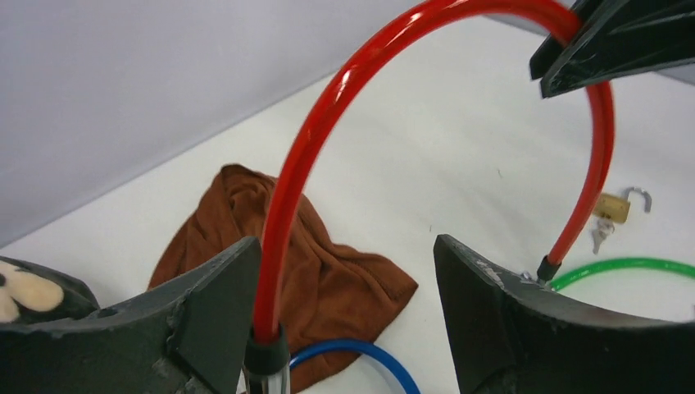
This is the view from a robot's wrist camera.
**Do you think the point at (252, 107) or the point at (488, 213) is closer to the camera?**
point at (488, 213)

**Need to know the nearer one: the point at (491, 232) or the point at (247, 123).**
point at (491, 232)

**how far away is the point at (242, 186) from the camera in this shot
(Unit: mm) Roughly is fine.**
493

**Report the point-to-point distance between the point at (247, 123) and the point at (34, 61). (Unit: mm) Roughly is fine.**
292

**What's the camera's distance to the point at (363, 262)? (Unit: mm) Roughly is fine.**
419

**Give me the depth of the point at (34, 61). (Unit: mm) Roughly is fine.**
448

